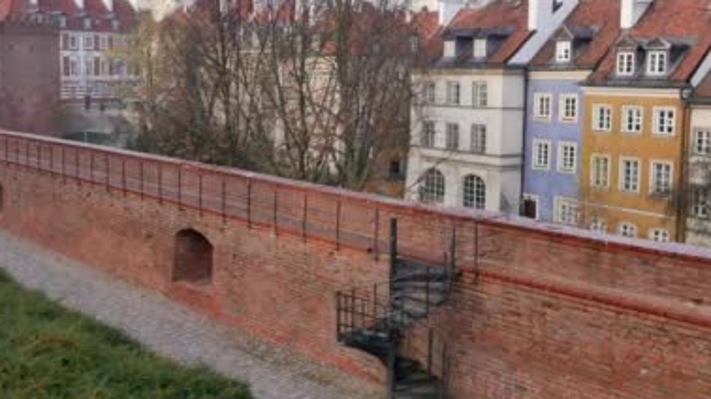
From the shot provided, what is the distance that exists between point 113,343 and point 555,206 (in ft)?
62.8

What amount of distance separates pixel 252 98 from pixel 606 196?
36.0 ft

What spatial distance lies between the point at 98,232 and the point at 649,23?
17729 millimetres

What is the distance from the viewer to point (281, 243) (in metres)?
11.6

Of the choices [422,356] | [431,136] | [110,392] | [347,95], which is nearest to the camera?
[110,392]

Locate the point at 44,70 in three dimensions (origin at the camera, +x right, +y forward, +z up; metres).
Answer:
(-15.83, 43.87, 6.55)

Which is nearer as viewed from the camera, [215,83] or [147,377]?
[147,377]

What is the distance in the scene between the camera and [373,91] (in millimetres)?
20071

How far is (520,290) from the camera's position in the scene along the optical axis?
29.4 feet

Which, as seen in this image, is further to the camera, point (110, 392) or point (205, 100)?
point (205, 100)

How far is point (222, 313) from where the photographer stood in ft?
42.0

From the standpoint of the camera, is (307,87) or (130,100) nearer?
(307,87)

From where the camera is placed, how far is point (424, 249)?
32.8ft

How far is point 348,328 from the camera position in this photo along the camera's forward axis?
414 inches

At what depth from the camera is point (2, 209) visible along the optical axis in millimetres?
18742

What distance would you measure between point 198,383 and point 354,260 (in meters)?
2.43

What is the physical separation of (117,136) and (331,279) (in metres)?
28.2

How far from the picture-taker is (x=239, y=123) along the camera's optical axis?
2212 centimetres

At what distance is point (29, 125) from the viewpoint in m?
43.4

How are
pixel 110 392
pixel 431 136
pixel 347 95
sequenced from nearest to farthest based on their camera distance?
pixel 110 392 → pixel 347 95 → pixel 431 136

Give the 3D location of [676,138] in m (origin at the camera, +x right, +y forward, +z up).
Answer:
(8.48, 24.40, 1.64)

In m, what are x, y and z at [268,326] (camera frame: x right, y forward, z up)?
(-1.18, 11.95, -1.71)

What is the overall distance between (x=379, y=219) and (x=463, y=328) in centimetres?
166
